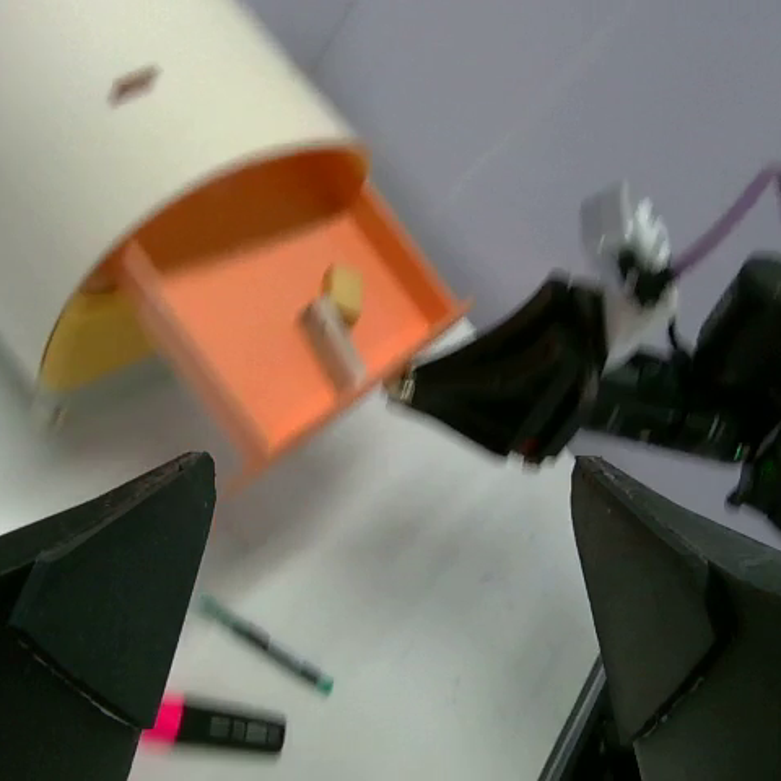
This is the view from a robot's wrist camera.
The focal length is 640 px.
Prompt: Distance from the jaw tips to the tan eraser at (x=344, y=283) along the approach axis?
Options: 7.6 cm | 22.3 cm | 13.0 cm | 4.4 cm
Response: 22.3 cm

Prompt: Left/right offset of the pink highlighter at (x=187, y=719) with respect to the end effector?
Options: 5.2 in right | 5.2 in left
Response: 5.2 in left

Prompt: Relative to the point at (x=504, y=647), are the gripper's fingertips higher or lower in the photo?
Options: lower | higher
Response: higher

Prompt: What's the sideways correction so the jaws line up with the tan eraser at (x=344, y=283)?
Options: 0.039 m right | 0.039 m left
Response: 0.039 m left

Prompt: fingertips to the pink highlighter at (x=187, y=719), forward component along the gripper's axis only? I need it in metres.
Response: 0.009 m

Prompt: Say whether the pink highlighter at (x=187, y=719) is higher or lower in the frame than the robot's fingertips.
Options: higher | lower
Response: lower

